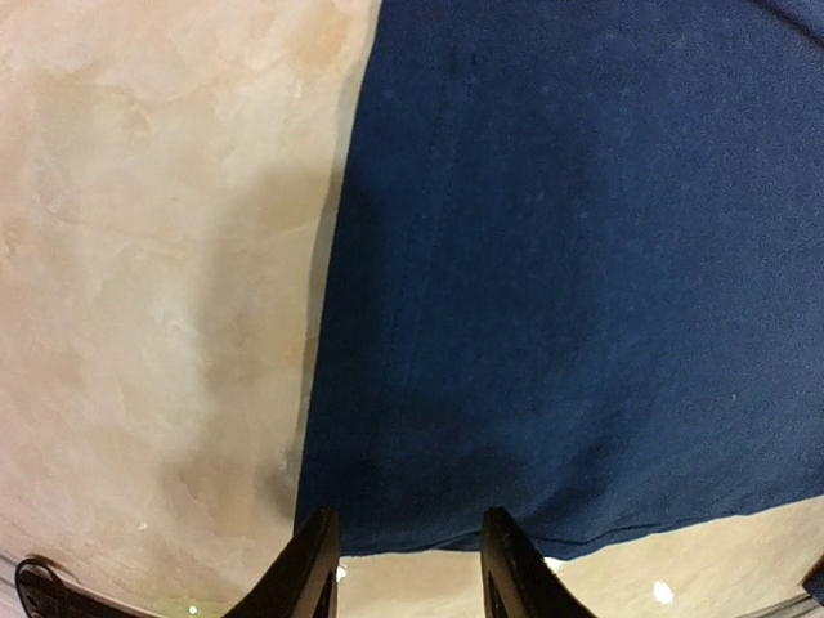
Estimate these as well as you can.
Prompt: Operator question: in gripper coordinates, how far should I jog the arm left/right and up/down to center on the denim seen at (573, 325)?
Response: right 1.8 inches / up 1.3 inches

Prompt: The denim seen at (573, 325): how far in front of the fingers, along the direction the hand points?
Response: 1.6 inches

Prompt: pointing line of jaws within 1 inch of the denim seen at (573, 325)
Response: no

